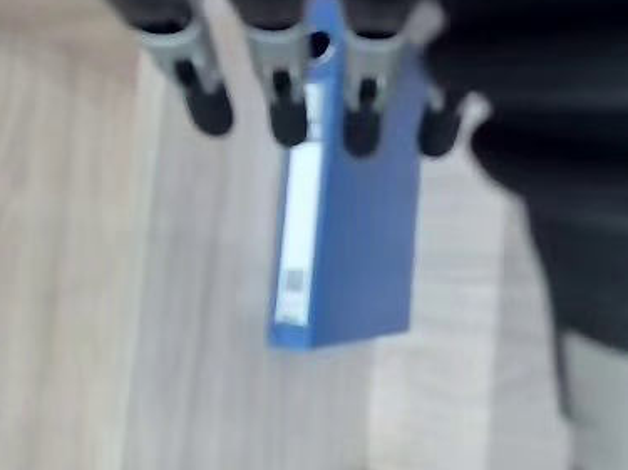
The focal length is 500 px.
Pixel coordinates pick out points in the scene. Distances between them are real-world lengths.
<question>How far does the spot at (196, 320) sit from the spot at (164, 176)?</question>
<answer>9.1 centimetres.</answer>
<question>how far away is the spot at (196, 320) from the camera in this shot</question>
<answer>31.5 centimetres.</answer>
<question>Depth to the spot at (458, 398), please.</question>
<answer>53.7 centimetres.</answer>
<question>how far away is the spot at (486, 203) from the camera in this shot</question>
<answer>54.2 centimetres.</answer>
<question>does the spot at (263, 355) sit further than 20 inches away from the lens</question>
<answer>Nope.</answer>
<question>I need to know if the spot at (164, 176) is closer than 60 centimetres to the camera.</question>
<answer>Yep.</answer>
